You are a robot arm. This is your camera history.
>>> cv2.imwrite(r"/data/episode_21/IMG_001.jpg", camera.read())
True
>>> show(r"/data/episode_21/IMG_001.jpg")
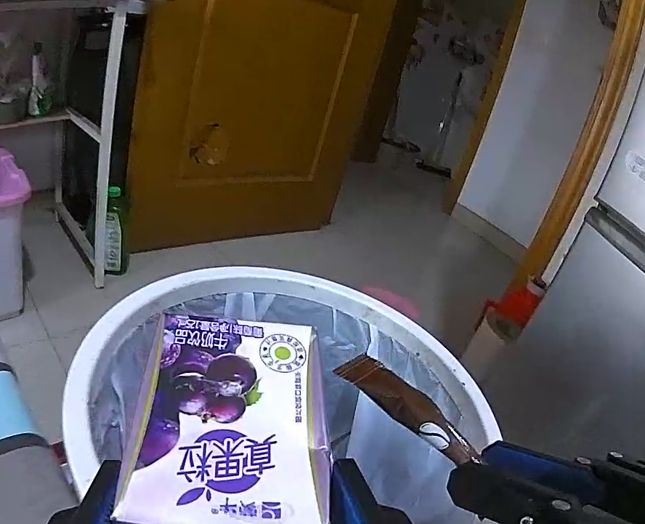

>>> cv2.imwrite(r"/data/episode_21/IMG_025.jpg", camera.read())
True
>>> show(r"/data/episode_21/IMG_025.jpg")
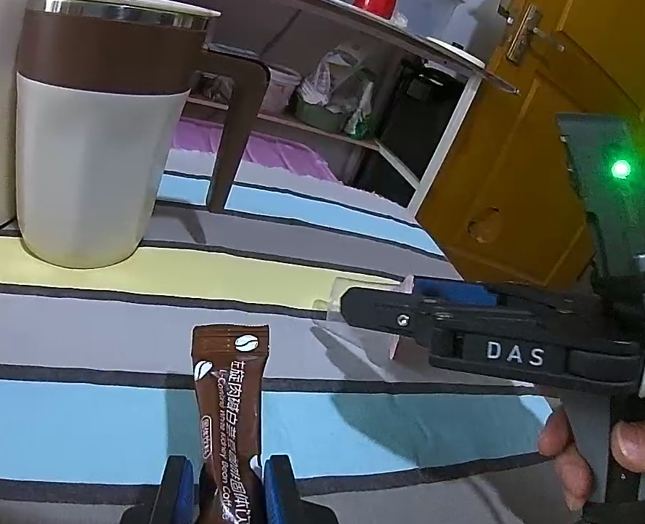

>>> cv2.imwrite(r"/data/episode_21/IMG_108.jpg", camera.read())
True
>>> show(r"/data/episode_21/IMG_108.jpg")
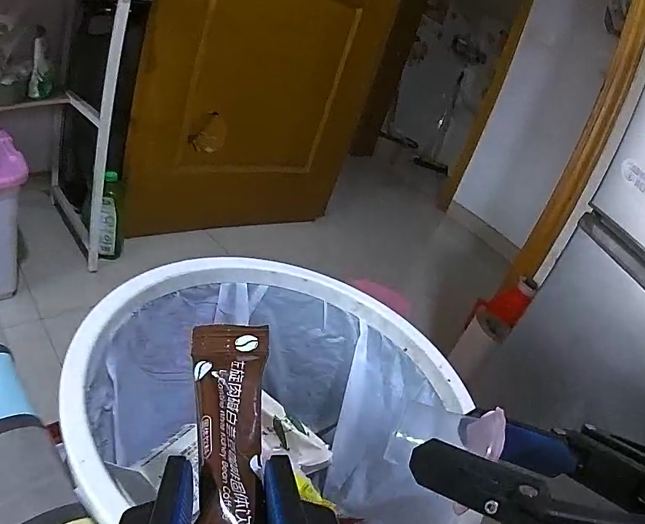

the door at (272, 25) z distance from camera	1125 millimeters
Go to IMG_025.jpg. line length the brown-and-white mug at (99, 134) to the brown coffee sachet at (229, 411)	127 millimeters
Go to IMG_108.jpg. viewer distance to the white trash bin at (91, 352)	197 millimeters
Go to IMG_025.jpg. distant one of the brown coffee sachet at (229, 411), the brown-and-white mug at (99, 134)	the brown-and-white mug
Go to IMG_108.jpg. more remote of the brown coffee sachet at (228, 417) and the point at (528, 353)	the point at (528, 353)
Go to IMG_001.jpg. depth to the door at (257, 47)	1131 millimeters
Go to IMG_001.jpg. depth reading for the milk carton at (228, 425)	105 millimeters
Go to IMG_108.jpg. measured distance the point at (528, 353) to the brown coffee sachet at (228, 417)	678 millimeters
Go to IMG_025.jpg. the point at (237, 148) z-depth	230 millimeters
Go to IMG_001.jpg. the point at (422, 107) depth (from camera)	3292 millimeters
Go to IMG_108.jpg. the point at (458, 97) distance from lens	3561 millimeters
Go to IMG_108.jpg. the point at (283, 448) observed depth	306 millimeters
